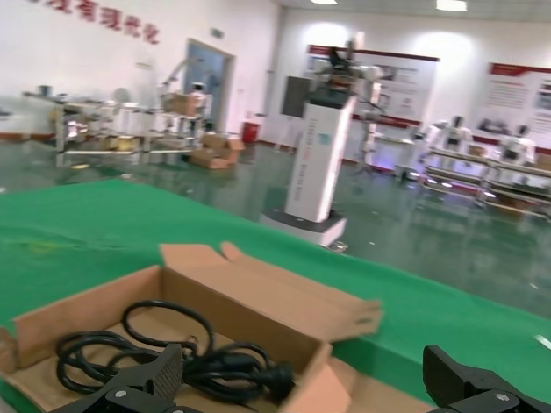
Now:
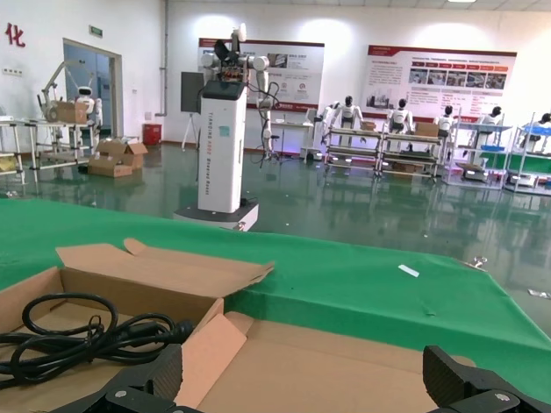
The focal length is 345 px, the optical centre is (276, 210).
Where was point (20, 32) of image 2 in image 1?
[155, 31]
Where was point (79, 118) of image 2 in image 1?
[190, 111]
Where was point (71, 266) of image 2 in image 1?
[172, 267]
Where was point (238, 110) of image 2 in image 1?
[341, 119]
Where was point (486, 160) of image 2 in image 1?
out of view
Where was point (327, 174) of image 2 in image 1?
[421, 196]
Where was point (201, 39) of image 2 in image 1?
[311, 46]
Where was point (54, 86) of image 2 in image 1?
[175, 80]
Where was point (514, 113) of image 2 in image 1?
out of view
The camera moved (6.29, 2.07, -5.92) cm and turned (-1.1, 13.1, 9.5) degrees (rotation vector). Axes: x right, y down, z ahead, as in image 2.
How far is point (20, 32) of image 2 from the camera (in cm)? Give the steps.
Same point in image 1: (155, 31)
Lens distortion: small
Corrected for the turn = (155, 31) rotated by (1.1, -13.1, -9.5) degrees = (21, 31)
Disparity in x = 21 - 20 = 1 px, too small to triangulate
Estimated depth ~ 446.2 cm
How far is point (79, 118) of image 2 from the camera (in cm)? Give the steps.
Same point in image 1: (190, 111)
Lens distortion: small
Corrected for the turn = (190, 111) rotated by (1.1, -13.1, -9.5) degrees = (81, 118)
Disparity in x = 81 - 79 = 2 px, too small to triangulate
Estimated depth ~ 460.5 cm
